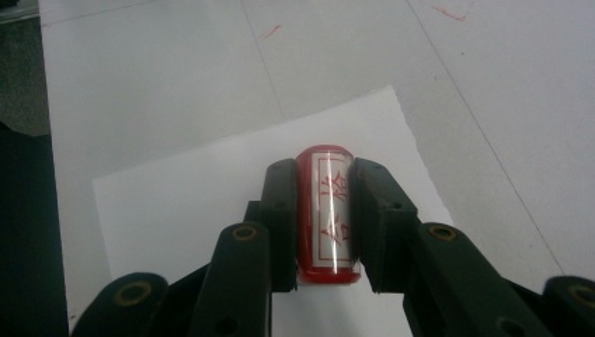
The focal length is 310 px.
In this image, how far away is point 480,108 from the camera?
154 millimetres

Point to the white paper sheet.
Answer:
(209,190)

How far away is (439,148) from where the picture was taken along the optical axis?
0.481 ft

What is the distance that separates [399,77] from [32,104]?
3.397ft

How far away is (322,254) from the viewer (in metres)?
0.086

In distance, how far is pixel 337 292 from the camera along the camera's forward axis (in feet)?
0.405

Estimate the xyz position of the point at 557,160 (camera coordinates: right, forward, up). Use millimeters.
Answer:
(126, 146, 4)

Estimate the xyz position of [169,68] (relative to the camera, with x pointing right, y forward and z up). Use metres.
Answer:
(-0.065, 0.155, 0.051)

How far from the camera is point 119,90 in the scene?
0.492ft

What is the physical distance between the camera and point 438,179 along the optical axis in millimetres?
141

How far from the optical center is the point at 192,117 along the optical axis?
0.482 ft

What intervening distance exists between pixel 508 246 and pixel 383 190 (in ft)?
0.295

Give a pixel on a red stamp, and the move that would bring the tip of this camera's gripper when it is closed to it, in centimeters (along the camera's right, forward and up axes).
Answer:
(324, 211), offset (-0.1, -2.3, -0.6)

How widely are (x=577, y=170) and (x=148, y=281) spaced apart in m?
0.186

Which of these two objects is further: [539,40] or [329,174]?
[539,40]

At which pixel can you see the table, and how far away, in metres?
(141, 77), 0.153 metres

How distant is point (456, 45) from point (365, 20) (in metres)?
0.052

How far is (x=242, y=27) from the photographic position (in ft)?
0.542

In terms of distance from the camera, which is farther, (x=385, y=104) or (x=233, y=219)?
(x=385, y=104)

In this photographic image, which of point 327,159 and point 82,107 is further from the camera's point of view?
point 82,107
